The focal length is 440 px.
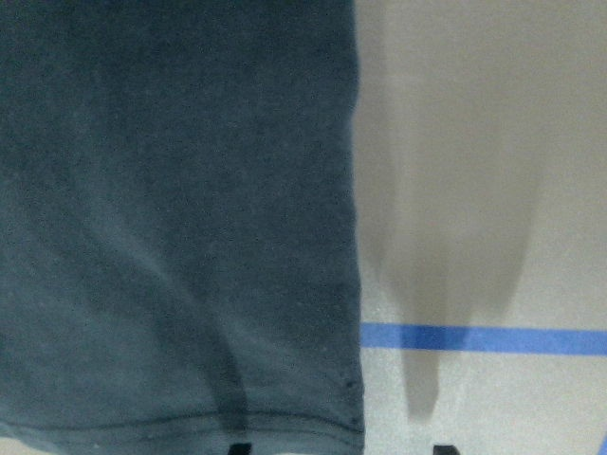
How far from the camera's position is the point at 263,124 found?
0.112 metres

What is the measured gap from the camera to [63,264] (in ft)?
0.437

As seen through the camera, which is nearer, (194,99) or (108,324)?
(194,99)

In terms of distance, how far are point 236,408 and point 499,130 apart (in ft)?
0.400

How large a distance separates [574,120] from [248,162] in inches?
3.30

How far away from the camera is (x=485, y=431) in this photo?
0.159 m

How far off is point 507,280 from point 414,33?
76 mm

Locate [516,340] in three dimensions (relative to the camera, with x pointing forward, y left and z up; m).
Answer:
(0.141, -0.068, -0.037)

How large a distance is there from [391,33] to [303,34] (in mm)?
21

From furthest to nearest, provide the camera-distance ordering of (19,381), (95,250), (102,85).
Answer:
1. (19,381)
2. (95,250)
3. (102,85)

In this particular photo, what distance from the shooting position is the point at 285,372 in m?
0.143

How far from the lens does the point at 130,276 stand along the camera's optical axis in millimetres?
134

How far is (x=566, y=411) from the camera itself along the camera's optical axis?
153 millimetres

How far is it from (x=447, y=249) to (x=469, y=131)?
0.035 meters

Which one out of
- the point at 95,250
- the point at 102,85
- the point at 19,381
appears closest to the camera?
the point at 102,85

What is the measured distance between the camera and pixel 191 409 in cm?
15.4

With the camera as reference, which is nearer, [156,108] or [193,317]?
[156,108]

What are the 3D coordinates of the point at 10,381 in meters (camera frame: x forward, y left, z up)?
(0.153, 0.103, -0.054)

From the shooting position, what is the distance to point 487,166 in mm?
117

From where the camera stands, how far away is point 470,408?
15.4 cm

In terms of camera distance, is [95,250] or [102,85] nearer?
[102,85]

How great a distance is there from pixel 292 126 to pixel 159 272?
0.059 m

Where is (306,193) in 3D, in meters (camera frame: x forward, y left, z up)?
(0.119, -0.001, 0.009)
